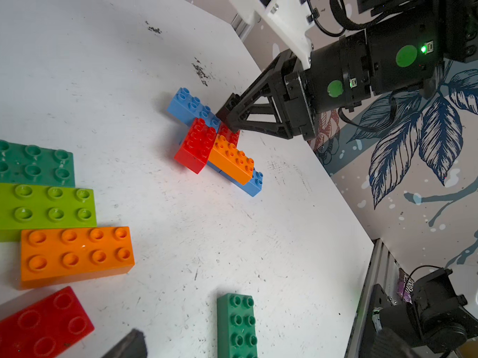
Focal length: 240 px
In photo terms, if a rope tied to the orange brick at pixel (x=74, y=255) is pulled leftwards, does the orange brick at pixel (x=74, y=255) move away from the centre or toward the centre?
away from the centre

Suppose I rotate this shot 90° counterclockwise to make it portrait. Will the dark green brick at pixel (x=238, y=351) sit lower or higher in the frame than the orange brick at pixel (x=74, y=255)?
higher

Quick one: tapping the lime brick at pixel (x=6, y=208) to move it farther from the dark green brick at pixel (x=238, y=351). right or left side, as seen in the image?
right

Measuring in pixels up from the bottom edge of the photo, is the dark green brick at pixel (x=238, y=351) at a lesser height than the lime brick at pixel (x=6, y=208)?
yes

